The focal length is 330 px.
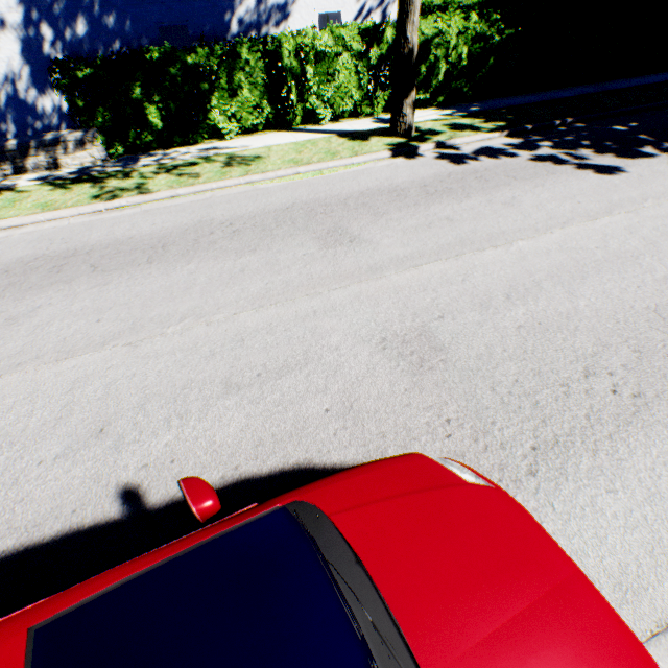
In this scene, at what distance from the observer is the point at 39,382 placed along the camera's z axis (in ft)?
12.2

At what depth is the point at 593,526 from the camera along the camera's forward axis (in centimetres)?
249

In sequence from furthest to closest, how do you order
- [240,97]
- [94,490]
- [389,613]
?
[240,97] > [94,490] > [389,613]

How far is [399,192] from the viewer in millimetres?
6758

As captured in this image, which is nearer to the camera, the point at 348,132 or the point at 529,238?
the point at 529,238

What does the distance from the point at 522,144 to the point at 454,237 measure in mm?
5183

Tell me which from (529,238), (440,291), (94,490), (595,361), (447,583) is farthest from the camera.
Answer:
(529,238)

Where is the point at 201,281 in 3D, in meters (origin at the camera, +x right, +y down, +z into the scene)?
(-1.95, -0.78, 4.92)

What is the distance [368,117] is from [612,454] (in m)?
11.1

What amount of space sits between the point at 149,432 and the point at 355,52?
11.0 meters

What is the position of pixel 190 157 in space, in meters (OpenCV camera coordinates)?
(-3.74, -4.61, 8.70)

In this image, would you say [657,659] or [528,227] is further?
[528,227]

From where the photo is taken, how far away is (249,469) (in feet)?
9.56

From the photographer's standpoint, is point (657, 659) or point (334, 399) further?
point (334, 399)

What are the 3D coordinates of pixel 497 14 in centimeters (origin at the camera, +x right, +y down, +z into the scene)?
(531, -1041, 1087)

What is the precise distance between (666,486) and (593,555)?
93 centimetres

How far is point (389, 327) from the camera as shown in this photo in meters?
4.05

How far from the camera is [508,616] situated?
4.50 feet

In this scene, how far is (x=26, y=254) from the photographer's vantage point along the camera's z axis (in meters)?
5.77

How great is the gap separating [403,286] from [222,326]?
8.05ft

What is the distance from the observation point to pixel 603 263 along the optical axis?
15.5ft

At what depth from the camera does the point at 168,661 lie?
107 cm

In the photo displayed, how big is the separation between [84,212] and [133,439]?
5933 millimetres
